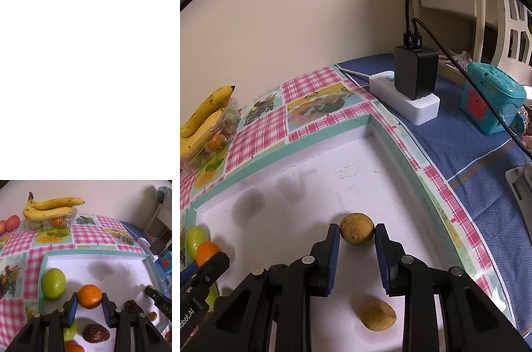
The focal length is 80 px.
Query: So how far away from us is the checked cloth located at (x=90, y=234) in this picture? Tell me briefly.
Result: Roughly 23.5 cm.
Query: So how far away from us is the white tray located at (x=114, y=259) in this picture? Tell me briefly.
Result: Roughly 19.4 cm.
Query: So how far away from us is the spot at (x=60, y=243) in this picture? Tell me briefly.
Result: Roughly 19.4 cm.
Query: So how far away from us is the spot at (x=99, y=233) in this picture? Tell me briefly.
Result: Roughly 24.9 cm.
